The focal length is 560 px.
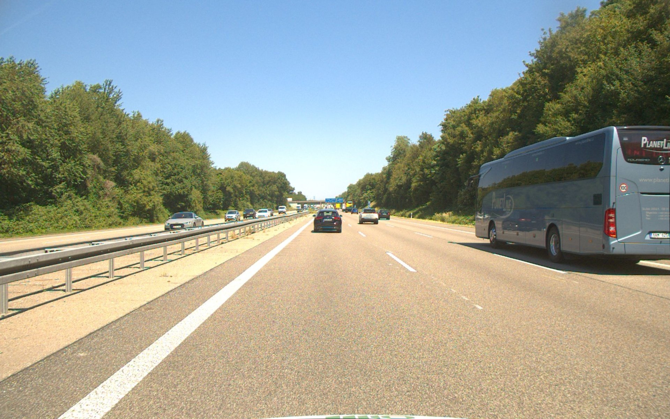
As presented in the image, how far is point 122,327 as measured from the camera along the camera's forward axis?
6.94m

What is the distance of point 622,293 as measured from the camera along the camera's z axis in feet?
33.4

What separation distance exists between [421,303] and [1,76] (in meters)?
53.4

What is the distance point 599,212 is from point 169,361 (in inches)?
467

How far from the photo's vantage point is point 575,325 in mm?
7359

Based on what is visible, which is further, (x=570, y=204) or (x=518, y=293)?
(x=570, y=204)

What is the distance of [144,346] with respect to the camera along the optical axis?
19.7ft

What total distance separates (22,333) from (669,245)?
12.3 m

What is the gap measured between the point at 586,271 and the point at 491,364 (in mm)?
9399

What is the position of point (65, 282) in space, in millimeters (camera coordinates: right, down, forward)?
(-5385, 1428, 11040)

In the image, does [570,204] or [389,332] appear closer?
[389,332]

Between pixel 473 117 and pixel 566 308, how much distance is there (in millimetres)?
68721

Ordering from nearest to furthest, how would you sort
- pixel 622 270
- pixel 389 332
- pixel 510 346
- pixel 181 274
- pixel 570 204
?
1. pixel 510 346
2. pixel 389 332
3. pixel 181 274
4. pixel 622 270
5. pixel 570 204

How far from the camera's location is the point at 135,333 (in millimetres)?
6630

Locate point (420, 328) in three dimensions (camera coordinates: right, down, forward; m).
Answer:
(1.00, 1.45, 7.06)

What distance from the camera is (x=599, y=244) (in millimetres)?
13943

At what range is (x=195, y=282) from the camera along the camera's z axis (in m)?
11.2

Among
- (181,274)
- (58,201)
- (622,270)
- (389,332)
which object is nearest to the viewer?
(389,332)

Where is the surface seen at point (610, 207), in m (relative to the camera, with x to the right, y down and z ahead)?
(6.44, 0.04, 13.41)

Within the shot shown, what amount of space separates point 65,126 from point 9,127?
14.5 meters

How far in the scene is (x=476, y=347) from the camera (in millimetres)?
6063

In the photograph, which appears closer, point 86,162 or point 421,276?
point 421,276

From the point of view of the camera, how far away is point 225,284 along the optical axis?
10.7 m
